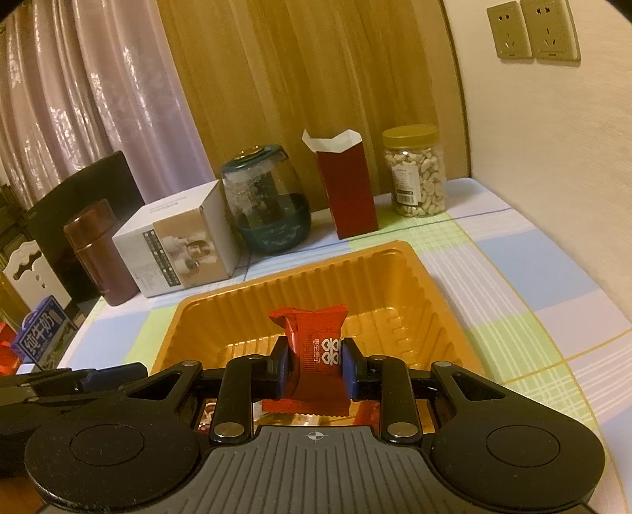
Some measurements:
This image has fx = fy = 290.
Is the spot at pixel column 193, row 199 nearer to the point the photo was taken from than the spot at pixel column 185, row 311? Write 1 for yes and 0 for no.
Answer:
0
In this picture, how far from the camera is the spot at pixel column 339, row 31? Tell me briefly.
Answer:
Roughly 38.3 cm.
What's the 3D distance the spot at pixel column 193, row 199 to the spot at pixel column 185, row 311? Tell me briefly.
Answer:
About 20.8 cm.
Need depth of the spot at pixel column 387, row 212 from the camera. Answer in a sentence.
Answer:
The camera is 49.9 cm from the spot at pixel column 387, row 212.
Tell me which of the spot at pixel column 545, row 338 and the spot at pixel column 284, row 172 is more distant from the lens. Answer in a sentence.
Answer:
The farther one is the spot at pixel column 284, row 172.
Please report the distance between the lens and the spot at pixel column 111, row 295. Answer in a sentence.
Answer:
I'd say 48.3 cm.
